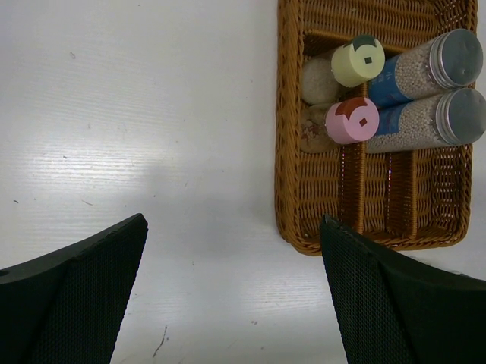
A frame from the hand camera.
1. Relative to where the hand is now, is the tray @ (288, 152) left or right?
right
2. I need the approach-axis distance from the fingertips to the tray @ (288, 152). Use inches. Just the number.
6.7
